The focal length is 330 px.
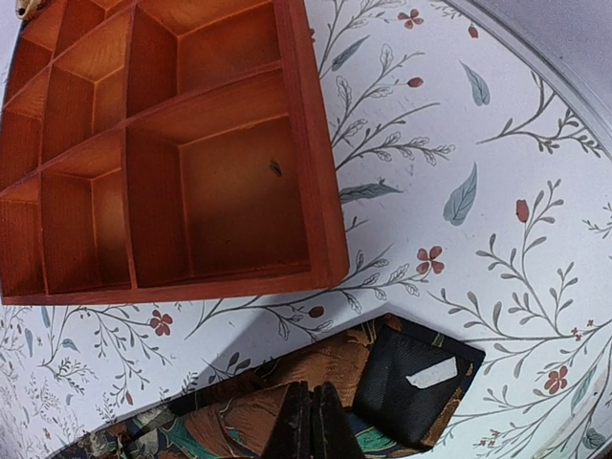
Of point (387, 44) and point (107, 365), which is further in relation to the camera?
point (107, 365)

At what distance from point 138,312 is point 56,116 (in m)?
0.15

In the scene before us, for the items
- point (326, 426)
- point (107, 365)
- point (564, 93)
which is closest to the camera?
point (326, 426)

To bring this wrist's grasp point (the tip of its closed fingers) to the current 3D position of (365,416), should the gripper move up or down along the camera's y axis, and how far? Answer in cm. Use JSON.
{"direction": "down", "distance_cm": 4.5}

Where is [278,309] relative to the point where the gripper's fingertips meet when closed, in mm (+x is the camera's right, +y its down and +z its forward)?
(-17, -9, 75)

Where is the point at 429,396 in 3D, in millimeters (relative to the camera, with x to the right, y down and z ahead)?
(60, 83, 138)

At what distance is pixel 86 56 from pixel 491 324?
0.30 metres

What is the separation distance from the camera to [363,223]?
0.16 metres

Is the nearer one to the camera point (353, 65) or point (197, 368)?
point (353, 65)

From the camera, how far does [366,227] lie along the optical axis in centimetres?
15.7

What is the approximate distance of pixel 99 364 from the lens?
0.21 metres

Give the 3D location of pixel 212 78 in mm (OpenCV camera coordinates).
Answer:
(-57, -90, 178)

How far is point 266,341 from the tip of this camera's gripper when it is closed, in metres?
0.08

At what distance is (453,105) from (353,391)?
0.15 m

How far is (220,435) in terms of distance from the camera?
6.47 inches

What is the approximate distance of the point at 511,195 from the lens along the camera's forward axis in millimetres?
139

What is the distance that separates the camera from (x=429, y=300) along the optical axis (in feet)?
0.49

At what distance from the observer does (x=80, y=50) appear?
6.43 inches

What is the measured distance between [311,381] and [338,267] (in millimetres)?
70

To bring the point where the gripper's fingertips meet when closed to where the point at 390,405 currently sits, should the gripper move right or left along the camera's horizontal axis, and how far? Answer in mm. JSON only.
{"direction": "right", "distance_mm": 40}

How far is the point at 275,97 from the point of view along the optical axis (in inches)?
5.61

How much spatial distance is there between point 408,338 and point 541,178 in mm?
104

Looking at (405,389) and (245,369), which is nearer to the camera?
(405,389)

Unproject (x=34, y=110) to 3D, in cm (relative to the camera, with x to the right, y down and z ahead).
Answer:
(-24.5, -10.5, 20.9)

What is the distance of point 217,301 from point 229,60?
0.467ft

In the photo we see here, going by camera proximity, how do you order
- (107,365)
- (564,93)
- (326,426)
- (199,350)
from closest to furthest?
(326,426), (564,93), (199,350), (107,365)

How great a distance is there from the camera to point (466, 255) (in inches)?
5.68
